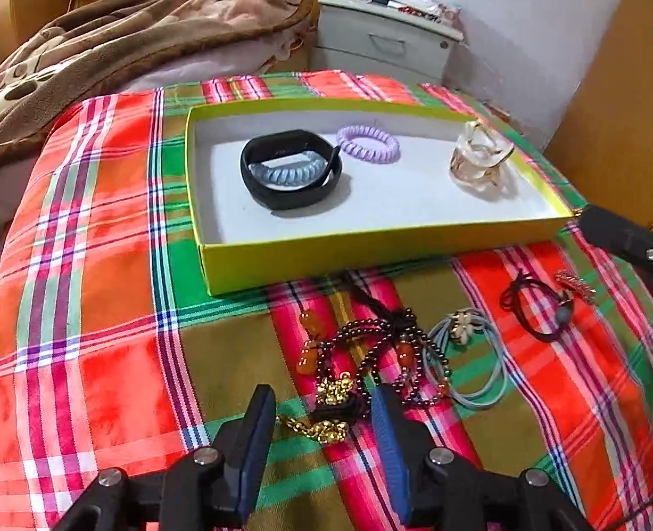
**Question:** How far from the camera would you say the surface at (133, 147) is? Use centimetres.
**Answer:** 21.7cm

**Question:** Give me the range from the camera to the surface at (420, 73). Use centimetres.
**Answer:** 80.1cm

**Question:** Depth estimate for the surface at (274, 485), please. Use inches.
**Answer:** 4.0in

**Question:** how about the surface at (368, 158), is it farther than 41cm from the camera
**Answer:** nope

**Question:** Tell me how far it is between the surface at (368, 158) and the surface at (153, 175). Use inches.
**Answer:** 6.2in

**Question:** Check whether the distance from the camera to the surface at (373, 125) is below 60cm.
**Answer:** yep

